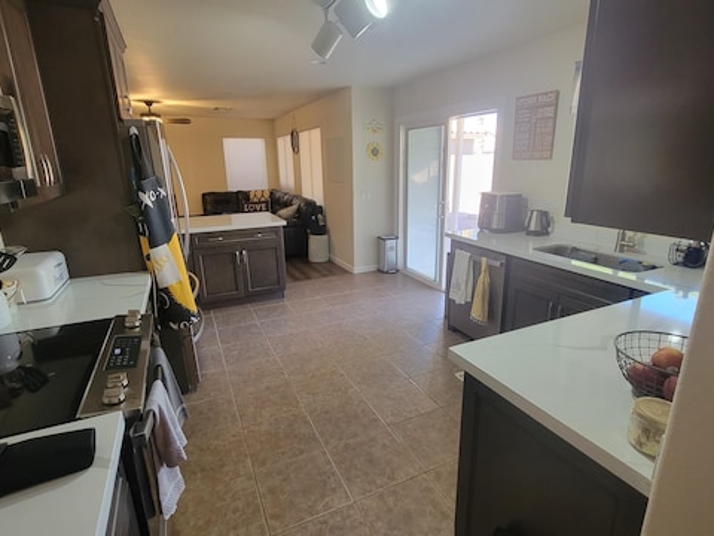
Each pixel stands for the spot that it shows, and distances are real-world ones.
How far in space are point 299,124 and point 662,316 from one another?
21.0 ft

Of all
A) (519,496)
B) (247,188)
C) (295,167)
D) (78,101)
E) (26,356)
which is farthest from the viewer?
(247,188)

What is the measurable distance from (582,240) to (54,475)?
310 cm

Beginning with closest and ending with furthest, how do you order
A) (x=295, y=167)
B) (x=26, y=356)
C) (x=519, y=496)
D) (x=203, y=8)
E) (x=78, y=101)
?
(x=519, y=496) → (x=26, y=356) → (x=78, y=101) → (x=203, y=8) → (x=295, y=167)

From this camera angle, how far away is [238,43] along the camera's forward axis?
10.3 ft

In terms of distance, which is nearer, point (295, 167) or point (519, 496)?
point (519, 496)

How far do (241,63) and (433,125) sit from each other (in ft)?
6.70

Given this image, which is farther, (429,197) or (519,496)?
(429,197)

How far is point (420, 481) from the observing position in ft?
6.23

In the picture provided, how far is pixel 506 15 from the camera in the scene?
2502mm

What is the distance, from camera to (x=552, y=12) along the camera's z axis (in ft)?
8.05

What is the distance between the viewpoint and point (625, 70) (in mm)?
709

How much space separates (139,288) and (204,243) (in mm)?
1909

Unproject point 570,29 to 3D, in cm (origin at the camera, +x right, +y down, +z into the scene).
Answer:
(150, -167, 272)

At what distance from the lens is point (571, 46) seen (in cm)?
274

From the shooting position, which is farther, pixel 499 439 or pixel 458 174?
pixel 458 174

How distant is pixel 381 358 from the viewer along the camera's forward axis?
121 inches

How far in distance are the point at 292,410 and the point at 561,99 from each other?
288 cm

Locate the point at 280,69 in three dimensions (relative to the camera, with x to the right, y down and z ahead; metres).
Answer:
(-0.76, -1.98, 3.97)

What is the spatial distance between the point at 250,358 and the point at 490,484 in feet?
7.56

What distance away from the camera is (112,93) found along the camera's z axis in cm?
208

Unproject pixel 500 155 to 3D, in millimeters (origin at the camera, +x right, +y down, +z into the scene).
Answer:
(1272, -993, 3454)

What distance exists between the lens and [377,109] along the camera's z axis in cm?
494
